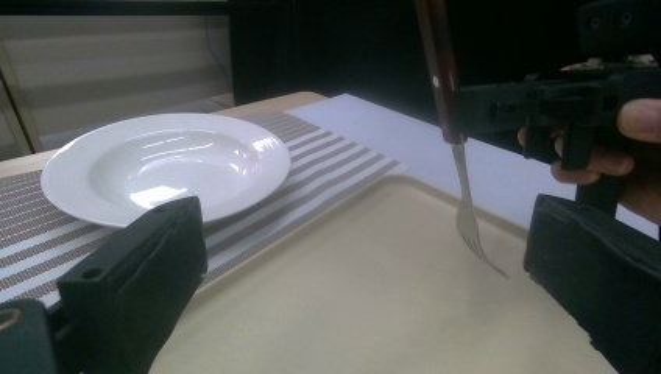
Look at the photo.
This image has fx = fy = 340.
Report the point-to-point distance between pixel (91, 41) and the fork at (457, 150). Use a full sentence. The real-world distance between pixel (91, 41) and the fork at (457, 150) is approximately 57.4 inches.
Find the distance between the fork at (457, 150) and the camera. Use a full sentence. The fork at (457, 150) has a depth from the camera of 7.9 inches.
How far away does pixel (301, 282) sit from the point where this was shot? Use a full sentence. As far as I can tell, pixel (301, 282) is 9.9 inches from the camera.
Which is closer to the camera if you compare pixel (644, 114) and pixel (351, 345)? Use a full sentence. In the depth comparison of pixel (644, 114) and pixel (351, 345), the closer one is pixel (644, 114).
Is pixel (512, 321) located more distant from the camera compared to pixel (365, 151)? no
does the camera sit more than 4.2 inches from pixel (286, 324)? yes
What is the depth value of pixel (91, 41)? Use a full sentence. The distance from the camera to pixel (91, 41) is 47.4 inches.
